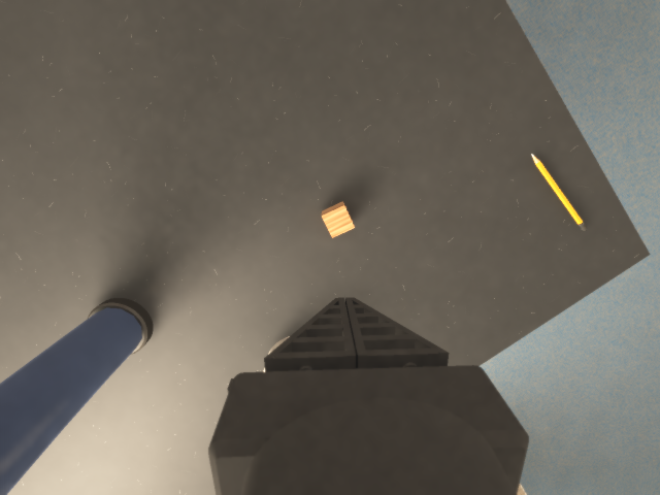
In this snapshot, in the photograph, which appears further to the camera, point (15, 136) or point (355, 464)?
point (15, 136)

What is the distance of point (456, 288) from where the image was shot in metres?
0.51

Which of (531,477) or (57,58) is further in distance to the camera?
(531,477)

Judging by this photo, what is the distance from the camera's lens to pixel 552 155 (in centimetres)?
45.2

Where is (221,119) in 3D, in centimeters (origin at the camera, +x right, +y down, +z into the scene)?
(-14.1, -16.7, 43.2)

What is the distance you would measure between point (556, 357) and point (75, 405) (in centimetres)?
162.6

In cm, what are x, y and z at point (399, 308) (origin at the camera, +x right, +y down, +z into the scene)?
(10.8, 9.5, 51.5)

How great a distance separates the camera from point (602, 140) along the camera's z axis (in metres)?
1.14

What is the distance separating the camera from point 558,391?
144.2 centimetres

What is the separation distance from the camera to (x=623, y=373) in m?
1.42

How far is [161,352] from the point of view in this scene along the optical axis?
531 mm

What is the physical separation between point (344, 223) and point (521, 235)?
26.3cm

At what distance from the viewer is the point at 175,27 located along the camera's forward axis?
1.317 ft

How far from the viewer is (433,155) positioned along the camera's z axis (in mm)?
450

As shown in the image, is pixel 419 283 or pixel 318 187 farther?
pixel 419 283

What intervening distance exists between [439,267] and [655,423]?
71.48 inches

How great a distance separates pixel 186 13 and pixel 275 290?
37.1cm
